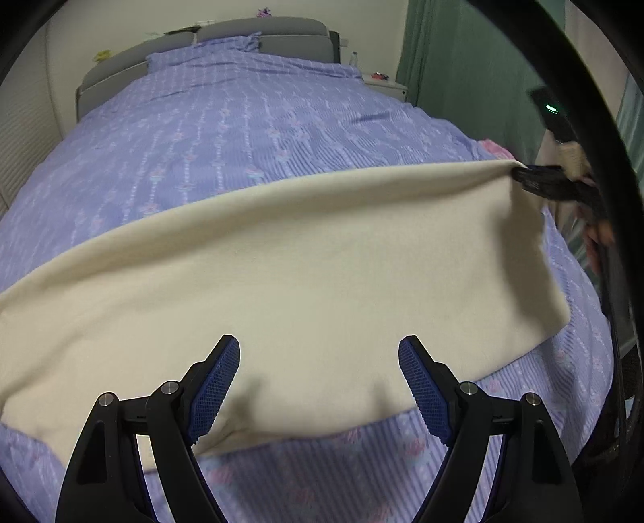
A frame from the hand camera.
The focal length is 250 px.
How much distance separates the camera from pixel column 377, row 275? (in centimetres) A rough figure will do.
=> 23 cm
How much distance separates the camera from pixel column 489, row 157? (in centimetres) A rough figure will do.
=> 46 cm
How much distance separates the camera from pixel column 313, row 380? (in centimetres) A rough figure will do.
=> 18 cm
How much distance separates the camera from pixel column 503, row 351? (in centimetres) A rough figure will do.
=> 19 cm
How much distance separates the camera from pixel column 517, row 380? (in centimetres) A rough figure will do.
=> 18 cm
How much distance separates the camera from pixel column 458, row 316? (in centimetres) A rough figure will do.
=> 21 cm
